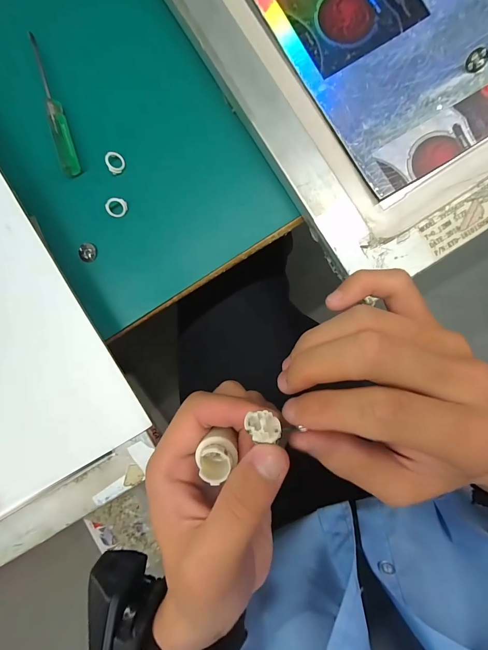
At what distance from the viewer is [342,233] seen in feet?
0.712

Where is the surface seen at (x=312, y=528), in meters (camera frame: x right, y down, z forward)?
(0.057, 0.170, 0.255)

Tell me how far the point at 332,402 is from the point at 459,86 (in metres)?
0.268

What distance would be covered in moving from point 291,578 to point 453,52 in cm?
41.2

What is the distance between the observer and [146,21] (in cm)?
27.5

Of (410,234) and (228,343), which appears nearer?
(410,234)

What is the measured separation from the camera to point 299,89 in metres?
0.236

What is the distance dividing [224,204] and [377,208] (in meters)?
0.125

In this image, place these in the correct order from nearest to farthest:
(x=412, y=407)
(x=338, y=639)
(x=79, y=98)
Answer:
1. (x=412, y=407)
2. (x=338, y=639)
3. (x=79, y=98)

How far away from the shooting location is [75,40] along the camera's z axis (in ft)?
0.863

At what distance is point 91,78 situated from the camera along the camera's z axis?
0.834 feet

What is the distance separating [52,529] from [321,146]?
35.8cm

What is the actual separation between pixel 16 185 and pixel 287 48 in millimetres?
245

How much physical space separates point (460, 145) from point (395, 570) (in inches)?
12.81

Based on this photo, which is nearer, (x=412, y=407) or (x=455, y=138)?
(x=412, y=407)

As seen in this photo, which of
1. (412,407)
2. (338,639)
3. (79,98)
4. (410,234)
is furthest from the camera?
(79,98)

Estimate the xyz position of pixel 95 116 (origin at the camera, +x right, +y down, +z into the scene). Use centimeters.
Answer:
(-12.2, -17.1, 24.9)

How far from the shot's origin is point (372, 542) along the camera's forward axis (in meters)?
0.254

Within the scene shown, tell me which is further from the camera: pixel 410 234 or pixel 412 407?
pixel 410 234

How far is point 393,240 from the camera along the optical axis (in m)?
0.215

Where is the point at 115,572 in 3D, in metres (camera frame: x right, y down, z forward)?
(-0.082, 0.157, 0.193)

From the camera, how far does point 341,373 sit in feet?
0.412

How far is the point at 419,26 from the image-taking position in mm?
232
